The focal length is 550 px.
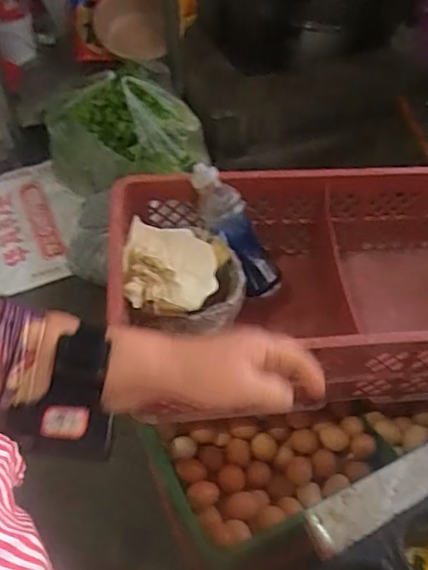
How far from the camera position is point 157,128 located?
1.606 metres

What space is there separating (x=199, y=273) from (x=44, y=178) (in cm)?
122.9

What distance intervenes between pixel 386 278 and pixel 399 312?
0.072 meters

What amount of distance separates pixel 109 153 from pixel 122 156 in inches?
1.68

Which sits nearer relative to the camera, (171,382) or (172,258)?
(171,382)

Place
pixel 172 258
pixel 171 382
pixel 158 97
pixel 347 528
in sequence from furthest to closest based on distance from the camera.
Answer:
pixel 158 97, pixel 172 258, pixel 347 528, pixel 171 382

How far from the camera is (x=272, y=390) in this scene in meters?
0.419

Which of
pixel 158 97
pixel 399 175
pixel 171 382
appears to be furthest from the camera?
pixel 158 97

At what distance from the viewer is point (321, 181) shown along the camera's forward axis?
0.889 m

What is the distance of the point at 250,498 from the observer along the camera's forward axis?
2.645 ft

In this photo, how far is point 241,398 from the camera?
0.408m

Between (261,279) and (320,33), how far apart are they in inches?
63.18

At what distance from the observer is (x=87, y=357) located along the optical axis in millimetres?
402

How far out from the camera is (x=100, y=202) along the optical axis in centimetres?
168.5

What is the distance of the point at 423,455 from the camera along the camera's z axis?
22.58 inches

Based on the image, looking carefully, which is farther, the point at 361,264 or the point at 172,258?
the point at 361,264

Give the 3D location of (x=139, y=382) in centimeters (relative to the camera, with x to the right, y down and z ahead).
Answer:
(-5.4, 7.3, 40.7)

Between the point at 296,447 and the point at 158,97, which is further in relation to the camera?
the point at 158,97

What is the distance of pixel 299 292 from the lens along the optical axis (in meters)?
0.948

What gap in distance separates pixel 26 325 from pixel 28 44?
5.895ft

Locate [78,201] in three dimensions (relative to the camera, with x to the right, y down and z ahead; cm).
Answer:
(-43.0, -25.9, 189.2)

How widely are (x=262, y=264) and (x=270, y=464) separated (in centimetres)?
32.1

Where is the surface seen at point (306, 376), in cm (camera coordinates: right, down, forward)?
(7.8, 7.7, 44.8)
